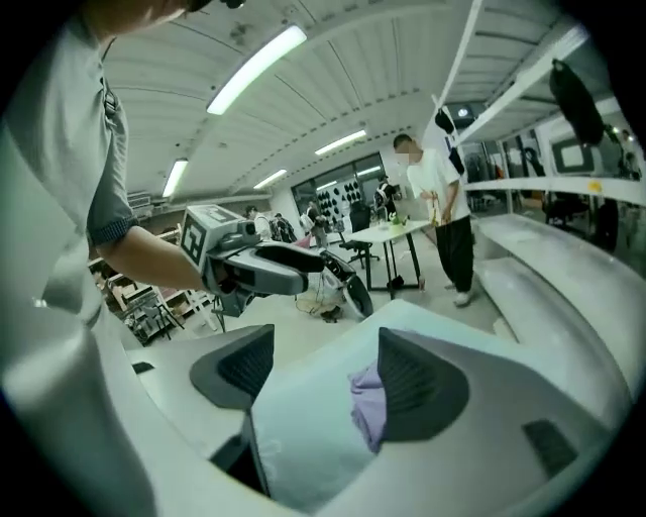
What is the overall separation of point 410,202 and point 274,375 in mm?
4501

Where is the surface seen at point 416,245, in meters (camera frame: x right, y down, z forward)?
(1.871, -0.181, 2.824)

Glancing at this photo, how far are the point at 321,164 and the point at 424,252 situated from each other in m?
4.07

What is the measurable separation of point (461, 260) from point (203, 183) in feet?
16.04

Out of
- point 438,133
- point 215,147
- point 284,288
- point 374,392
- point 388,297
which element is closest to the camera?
point 284,288

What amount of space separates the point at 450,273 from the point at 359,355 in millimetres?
1420

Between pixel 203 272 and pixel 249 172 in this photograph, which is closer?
pixel 203 272

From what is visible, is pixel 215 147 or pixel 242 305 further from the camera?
pixel 215 147

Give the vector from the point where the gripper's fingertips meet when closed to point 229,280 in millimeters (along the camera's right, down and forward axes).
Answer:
(-109, -22, 61)

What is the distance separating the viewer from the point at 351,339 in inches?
17.94

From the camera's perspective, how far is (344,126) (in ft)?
8.80

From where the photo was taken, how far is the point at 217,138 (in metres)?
1.82

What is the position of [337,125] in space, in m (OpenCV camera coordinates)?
(0.276, -2.676, 2.599)

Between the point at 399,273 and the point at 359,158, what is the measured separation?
12.743 feet

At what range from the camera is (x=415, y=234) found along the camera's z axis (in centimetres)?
345.5

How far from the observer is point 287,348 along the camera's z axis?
135.4 cm

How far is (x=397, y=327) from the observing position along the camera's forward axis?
1.447ft

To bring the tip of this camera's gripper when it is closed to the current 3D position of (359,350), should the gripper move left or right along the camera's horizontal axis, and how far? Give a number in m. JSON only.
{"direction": "right", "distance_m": 0.113}

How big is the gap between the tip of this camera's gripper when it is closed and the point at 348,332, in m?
0.45

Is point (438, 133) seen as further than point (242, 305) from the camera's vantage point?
Yes

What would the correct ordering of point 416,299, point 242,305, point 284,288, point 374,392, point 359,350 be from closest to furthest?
point 284,288 < point 242,305 < point 374,392 < point 359,350 < point 416,299

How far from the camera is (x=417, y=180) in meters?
1.15

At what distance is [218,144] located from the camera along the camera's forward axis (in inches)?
78.03

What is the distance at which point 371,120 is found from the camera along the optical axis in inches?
102.88

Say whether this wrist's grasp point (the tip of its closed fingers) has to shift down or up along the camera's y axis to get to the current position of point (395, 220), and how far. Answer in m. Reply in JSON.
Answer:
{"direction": "up", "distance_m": 0.342}

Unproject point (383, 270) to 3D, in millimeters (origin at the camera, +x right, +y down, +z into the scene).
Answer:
(939, 245, 2339)

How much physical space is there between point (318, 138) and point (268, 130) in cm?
116.6
